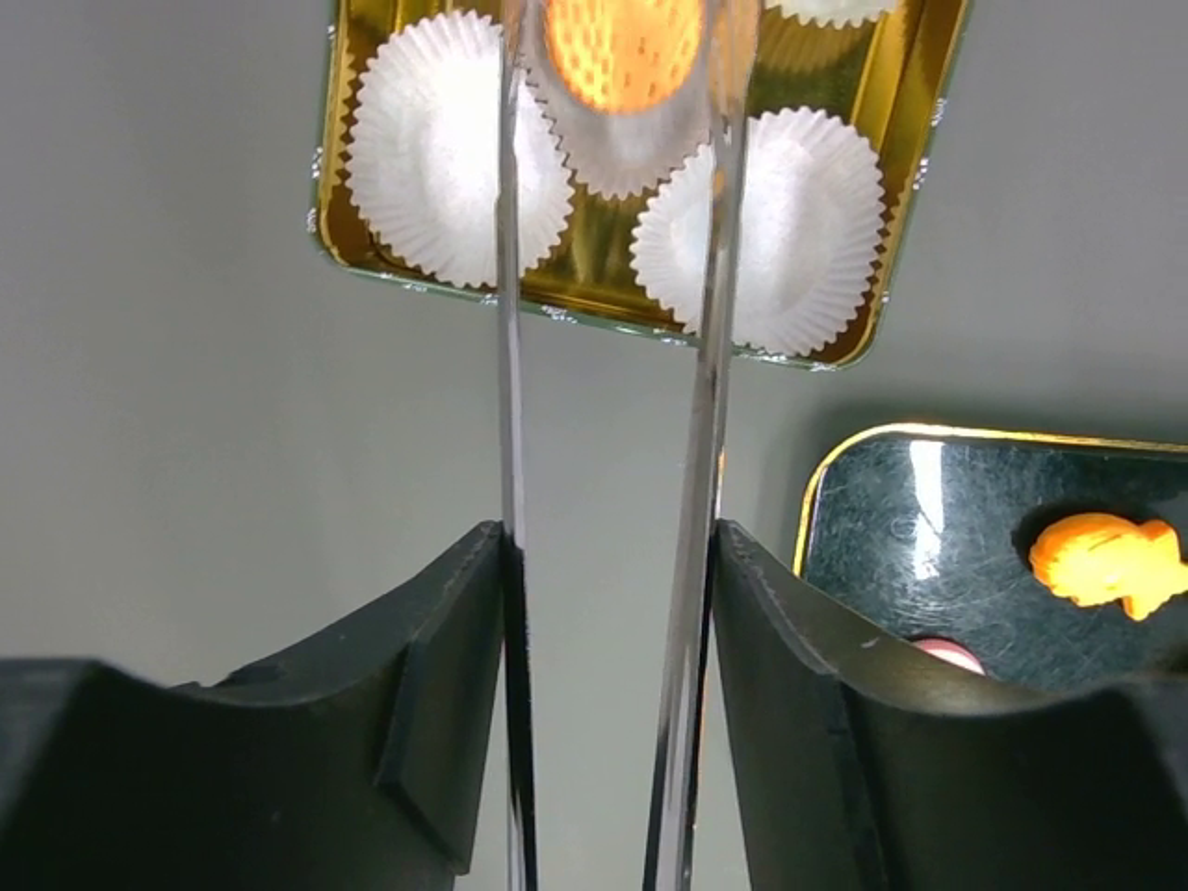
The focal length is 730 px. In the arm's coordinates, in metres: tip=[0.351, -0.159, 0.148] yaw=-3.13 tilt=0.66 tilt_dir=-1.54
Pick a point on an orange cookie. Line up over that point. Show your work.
Orange cookie: at (622, 45)
Where the gripper would land: (617, 424)
Offset right in the image ≈ 0.002 m
Offset up in the image ≈ 0.118 m
Image right, in the arm's axes = (cos(yaw), sin(yaw)) = (cos(-3.13), sin(-3.13)) = (-1.000, -0.012)
Image up, in the arm's axes = (-sin(yaw), cos(yaw)) = (0.012, -1.000)
Move = offset right × image right + offset up × image up = 0.002 × (-1.000, -0.012) + 0.118 × (0.012, -1.000) = (-0.001, -0.118) m
Target = tip + move = (0.351, -0.159) + (-0.001, -0.118) = (0.350, -0.277) m
Distance to move = √((-0.001)² + (-0.118)²) = 0.118 m
Lined up to begin with (within 0.02 m)? 0.118 ≥ 0.02, so no
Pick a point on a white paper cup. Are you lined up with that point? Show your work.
White paper cup: at (632, 140)
Where the gripper would land: (617, 424)
Offset right in the image ≈ 0.005 m
Offset up in the image ≈ 0.094 m
Image right, in the arm's axes = (cos(yaw), sin(yaw)) = (cos(-3.13), sin(-3.13)) = (-1.000, -0.012)
Image up, in the arm's axes = (-sin(yaw), cos(yaw)) = (0.012, -1.000)
Move = offset right × image right + offset up × image up = 0.005 × (-1.000, -0.012) + 0.094 × (0.012, -1.000) = (-0.004, -0.094) m
Target = tip + move = (0.351, -0.159) + (-0.004, -0.094) = (0.347, -0.253) m
Distance to move = √((-0.004)² + (-0.094)²) = 0.094 m
Lined up (within 0.02 m)? 0.094 ≥ 0.02, so no
